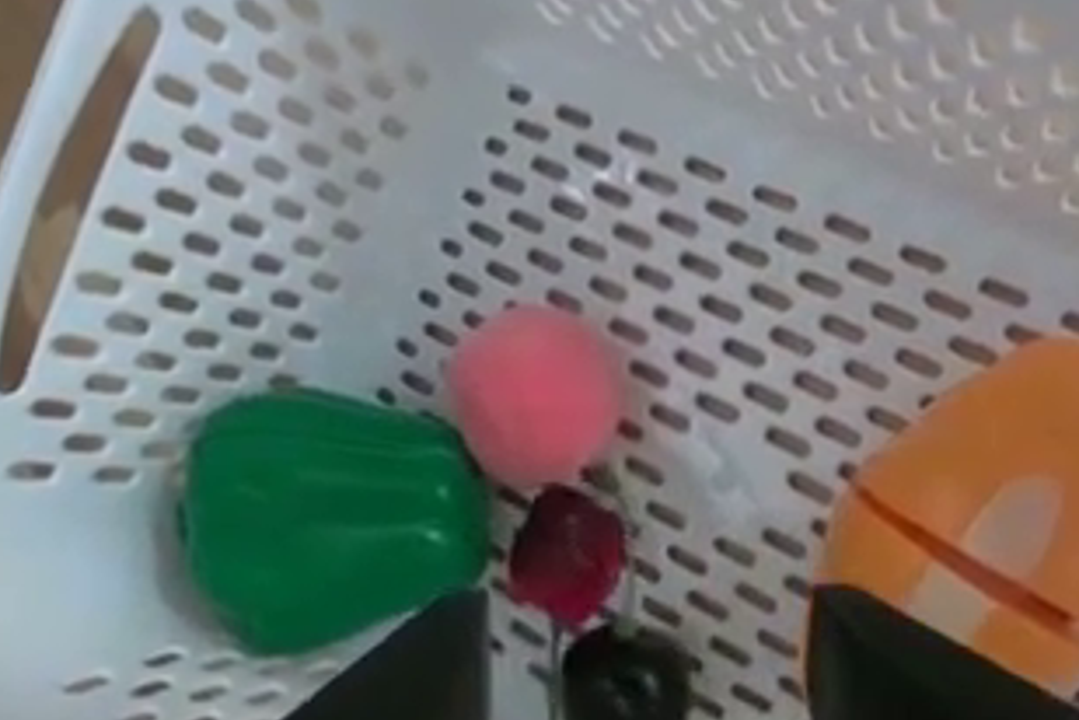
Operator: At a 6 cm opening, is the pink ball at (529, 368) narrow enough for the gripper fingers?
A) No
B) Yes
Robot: B
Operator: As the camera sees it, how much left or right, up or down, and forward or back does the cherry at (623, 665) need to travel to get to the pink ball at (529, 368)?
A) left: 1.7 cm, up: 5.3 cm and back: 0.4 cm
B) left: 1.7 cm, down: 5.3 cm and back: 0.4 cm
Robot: A
